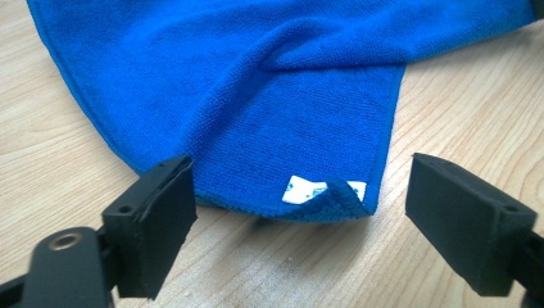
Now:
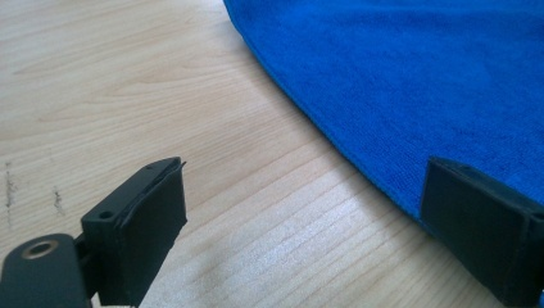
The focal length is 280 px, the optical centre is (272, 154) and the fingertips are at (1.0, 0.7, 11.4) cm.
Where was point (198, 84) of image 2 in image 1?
[45, 149]
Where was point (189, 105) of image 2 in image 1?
[29, 179]
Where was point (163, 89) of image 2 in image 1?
[4, 162]
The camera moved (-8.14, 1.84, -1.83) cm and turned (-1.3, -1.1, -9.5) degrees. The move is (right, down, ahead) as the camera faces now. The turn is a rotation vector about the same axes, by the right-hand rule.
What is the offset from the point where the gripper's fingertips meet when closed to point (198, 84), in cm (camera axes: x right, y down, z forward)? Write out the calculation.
Match in image 1: (45, 149)
Lens distortion: small
Without the rotation = (45, 149) rotated by (1.3, 1.1, 9.5) degrees = (58, 106)
Disparity in x = 58 − 198 = -140 px
Pixels from centre = 58 − 272 = -214 px
Depth = (focal length × move right − pixels from centre × move ahead) / disparity = (280 × (-8.14) − (-214) × (-1.83)) / (-140) = (-2279.2 − 391.62) / (-140) = -2670.82 / (-140) = 19.1 cm
Right of the camera = (x − centre x) × depth / focal length = (198 − 272) × 19.1 / 280 = -5.0 cm
Down from the camera = (y − centre y) × depth / focal length = (84 − 154) × 19.1 / 280 = -4.8 cm
From the fingertips = (right, down, depth) − fingertips = (-5.0, -4.8, 19.1) − (1.0, 0.7, 11.4) = (-6.0, -5.5, 7.7) cm
If I closed now, would that point be between the fingertips? no
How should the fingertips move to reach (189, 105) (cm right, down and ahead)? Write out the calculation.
Match in image 1: (29, 179)
Lens distortion: small
Without the rotation = (29, 179) rotated by (1.3, 1.1, 9.5) degrees = (38, 133)
Disparity in x = 38 − 189 = -151 px
Pixels from centre = 38 − 272 = -234 px
Depth = (focal length × move right − pixels from centre × move ahead) / disparity = (280 × (-8.14) − (-234) × (-1.83)) / (-151) = (-2279.2 − 428.22) / (-151) = -2707.42 / (-151) = 17.9 cm
Right of the camera = (x − centre x) × depth / focal length = (189 − 272) × 17.9 / 280 = -5.3 cm
Down from the camera = (y − centre y) × depth / focal length = (105 − 154) × 17.9 / 280 = -3.1 cm
From the fingertips = (right, down, depth) − fingertips = (-5.3, -3.1, 17.9) − (1.0, 0.7, 11.4) = (-6.3, -3.8, 6.5) cm
If I closed now, would that point be between the fingertips? no
